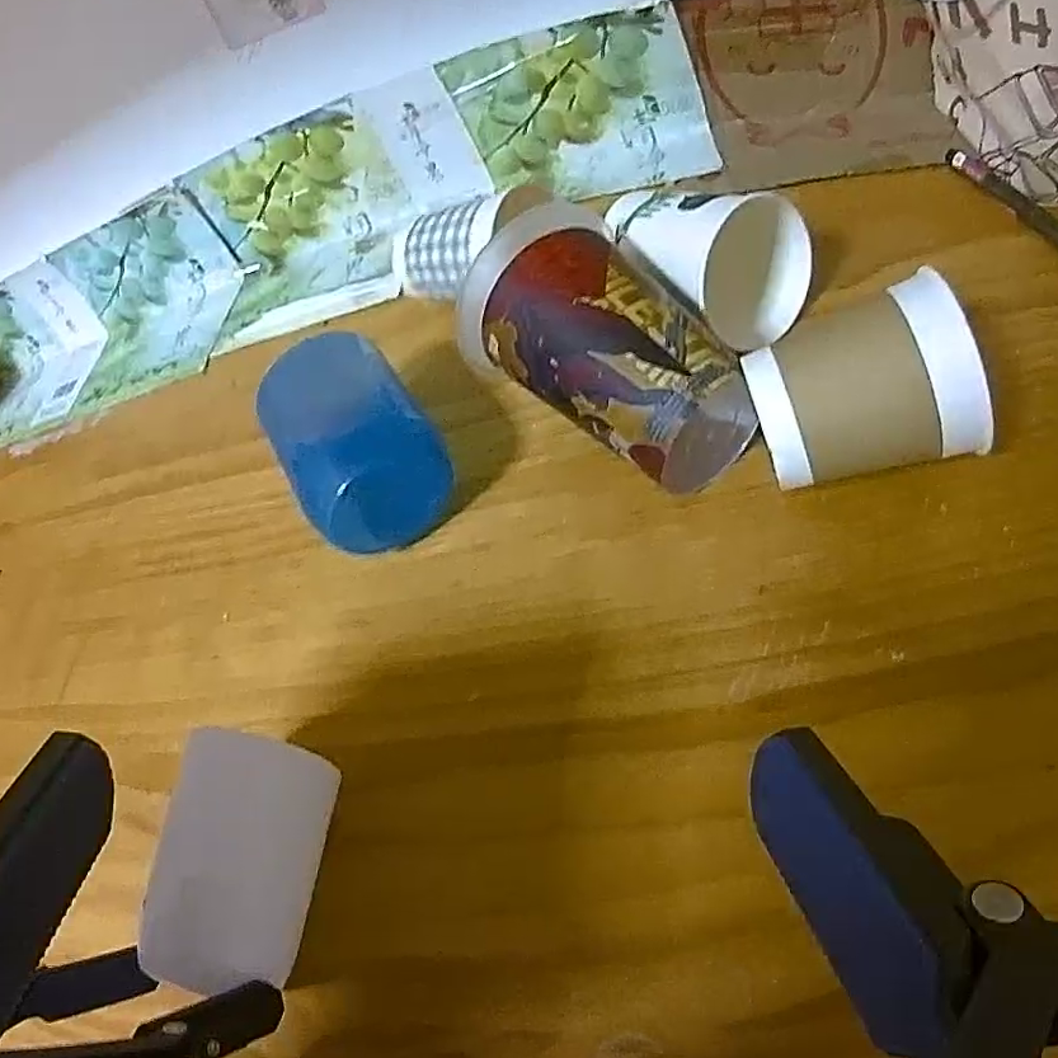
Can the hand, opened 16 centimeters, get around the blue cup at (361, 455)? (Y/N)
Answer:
Y
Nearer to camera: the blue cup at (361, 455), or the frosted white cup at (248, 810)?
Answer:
the frosted white cup
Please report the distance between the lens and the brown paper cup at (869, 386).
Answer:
about 9.4 inches
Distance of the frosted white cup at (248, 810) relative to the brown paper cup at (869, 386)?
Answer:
about 9.9 inches
